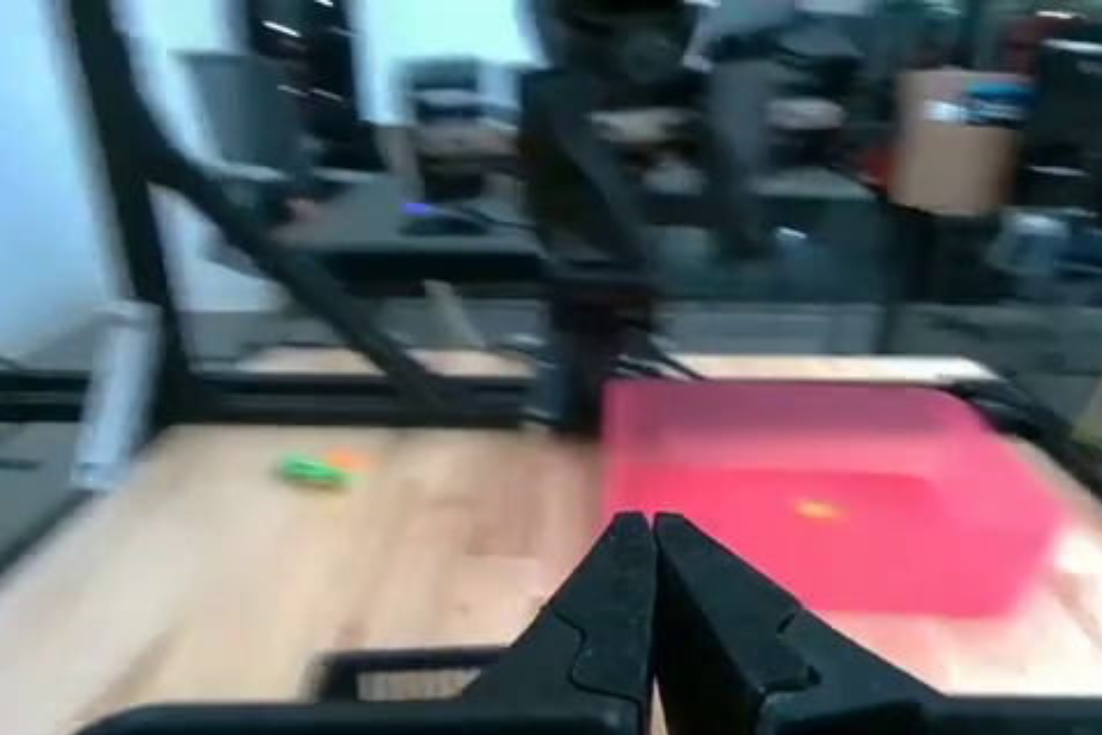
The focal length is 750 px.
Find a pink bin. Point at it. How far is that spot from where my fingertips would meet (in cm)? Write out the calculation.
Where the fingertips would meet: at (660, 543), depth ≈ 10.9 cm
Pink bin: at (853, 481), depth ≈ 57.0 cm
Ahead = object depth − fingertip depth = 57.0 − 10.9 = 46.1 cm
Right of the fingertips ≈ 19.2 cm
Down from the fingertips ≈ 3.2 cm
Total distance = √(ahead² + right² + down²) = √(46.1² + 19.2² + 3.2²) = 50.0 cm
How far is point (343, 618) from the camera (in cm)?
41.9
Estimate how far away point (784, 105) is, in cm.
31.3
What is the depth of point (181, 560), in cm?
46.5
